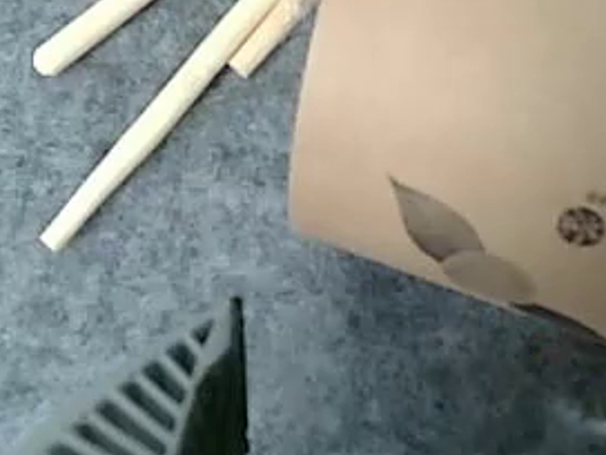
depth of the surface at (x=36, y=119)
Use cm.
17 centimeters

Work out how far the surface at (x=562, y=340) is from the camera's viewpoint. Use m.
0.16 meters

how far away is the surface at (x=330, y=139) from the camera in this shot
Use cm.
12 centimeters

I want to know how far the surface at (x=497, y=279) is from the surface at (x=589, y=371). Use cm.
5 centimeters

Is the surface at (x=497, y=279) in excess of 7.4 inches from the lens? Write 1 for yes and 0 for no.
0

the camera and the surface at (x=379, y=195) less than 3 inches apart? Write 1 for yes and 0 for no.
0

